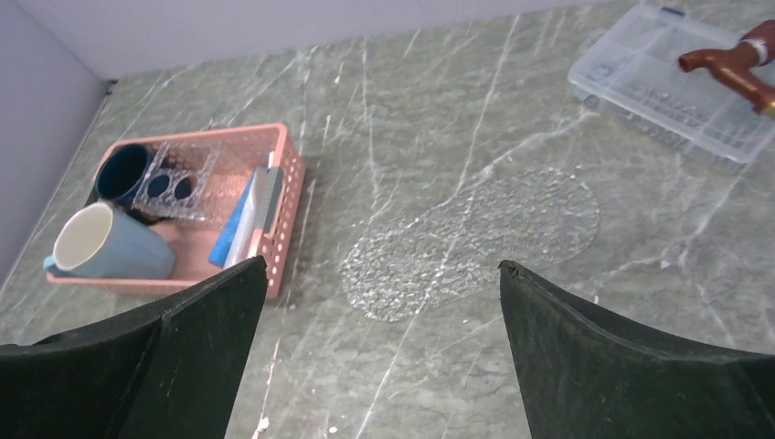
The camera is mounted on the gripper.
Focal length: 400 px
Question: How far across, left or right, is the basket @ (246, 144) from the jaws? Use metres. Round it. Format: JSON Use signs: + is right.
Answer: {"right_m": -0.19}

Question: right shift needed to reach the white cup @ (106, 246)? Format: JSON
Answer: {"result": false}

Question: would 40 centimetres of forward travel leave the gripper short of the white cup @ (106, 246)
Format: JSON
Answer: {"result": false}

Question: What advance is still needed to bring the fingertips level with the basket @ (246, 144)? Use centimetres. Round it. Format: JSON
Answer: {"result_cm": 33}

